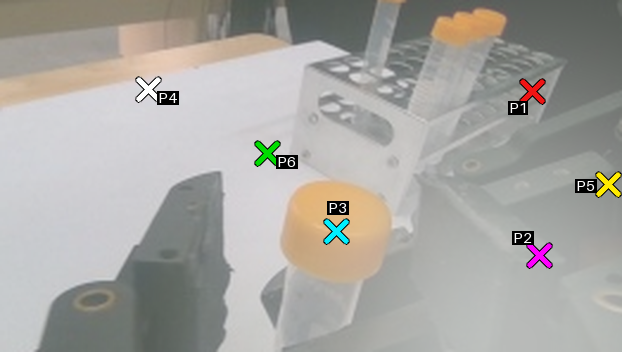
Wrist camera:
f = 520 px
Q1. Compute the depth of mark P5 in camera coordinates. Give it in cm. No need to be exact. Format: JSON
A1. {"estimate_cm": 14}

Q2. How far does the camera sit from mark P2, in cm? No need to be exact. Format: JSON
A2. {"estimate_cm": 7}

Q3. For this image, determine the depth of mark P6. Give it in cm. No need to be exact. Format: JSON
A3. {"estimate_cm": 41}

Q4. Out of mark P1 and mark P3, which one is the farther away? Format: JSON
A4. {"estimate": "mark P1"}

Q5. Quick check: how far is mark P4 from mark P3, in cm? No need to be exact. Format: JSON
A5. {"estimate_cm": 41}

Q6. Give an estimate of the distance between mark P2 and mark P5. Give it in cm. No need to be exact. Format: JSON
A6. {"estimate_cm": 8}

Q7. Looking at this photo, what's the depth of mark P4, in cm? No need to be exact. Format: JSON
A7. {"estimate_cm": 47}

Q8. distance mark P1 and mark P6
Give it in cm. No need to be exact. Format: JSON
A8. {"estimate_cm": 23}

